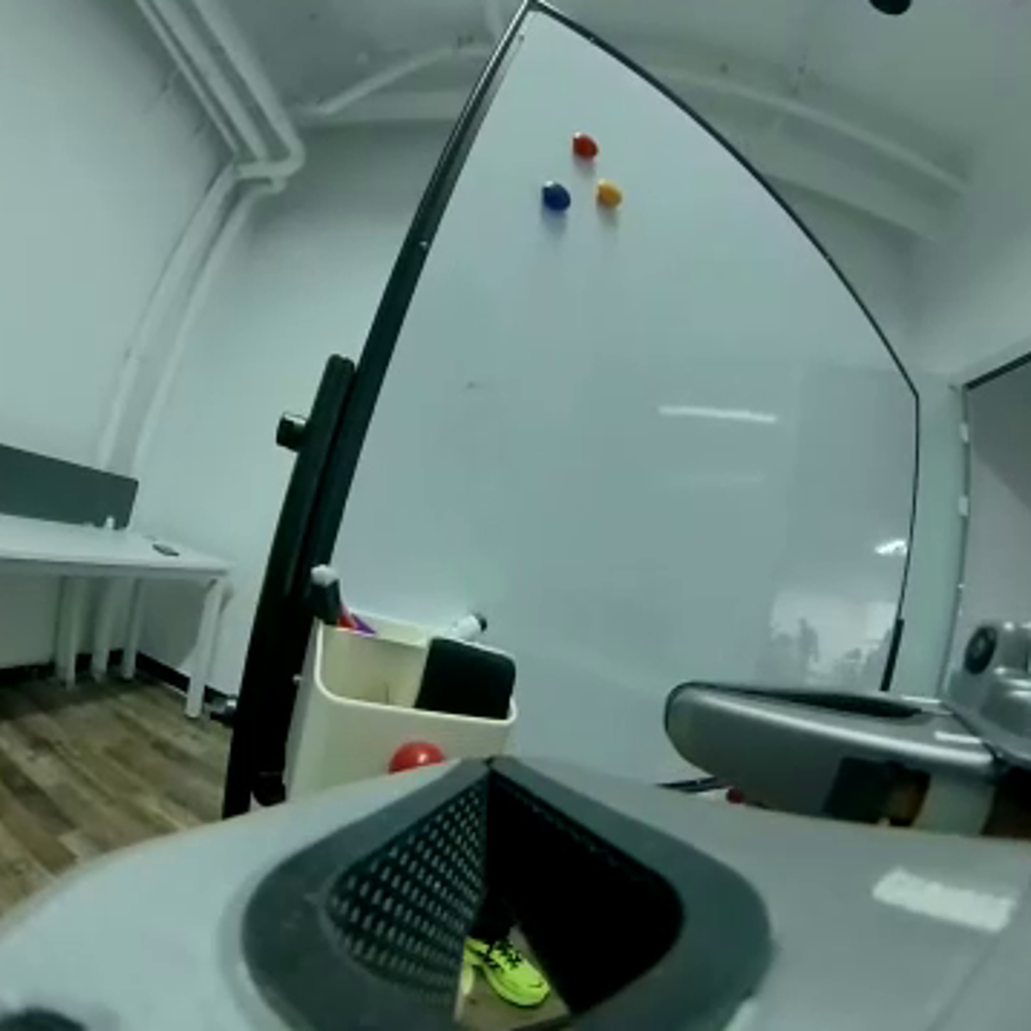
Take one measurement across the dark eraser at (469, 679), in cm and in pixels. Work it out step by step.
True size ≈ 5.5 cm
Opposite edges: (423, 672), (514, 687)
Size in the image = sqrt((514 - 423)^2 + (687 - 672)^2) = 92 px
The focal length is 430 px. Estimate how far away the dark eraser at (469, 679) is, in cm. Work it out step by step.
Distance from the camera = focal length * true size / size in the image = 430 * 5.5 / 92 = 25.7 cm
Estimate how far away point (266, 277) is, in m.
1.876
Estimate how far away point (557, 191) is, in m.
0.325
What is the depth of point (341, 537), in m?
0.295
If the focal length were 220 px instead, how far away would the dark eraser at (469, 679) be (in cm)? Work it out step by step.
Distance from the camera = focal length * true size / size in the image = 220 * 5.5 / 92 = 13.2 cm
